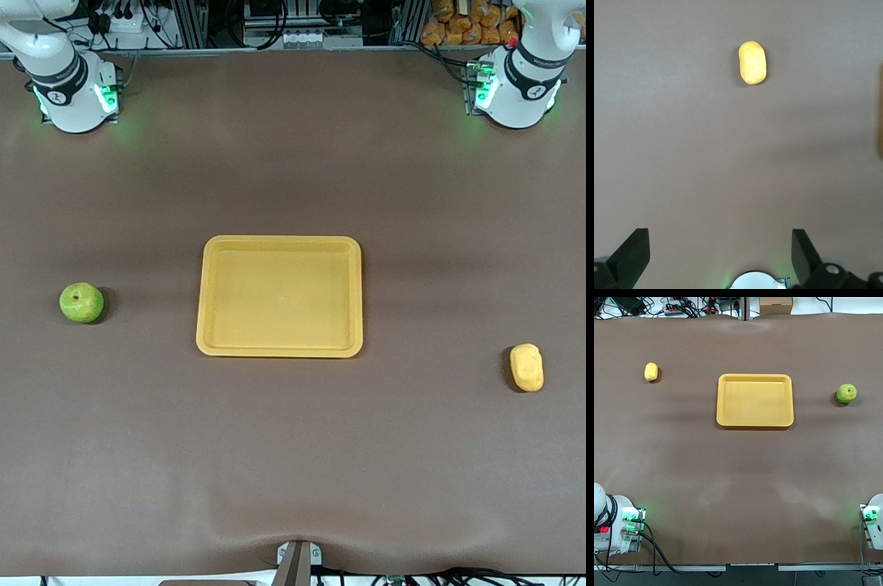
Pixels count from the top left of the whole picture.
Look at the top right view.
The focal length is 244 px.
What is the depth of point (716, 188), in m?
0.654
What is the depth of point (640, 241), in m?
0.136
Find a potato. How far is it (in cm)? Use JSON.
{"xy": [752, 62], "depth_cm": 52.9}
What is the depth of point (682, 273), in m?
0.721
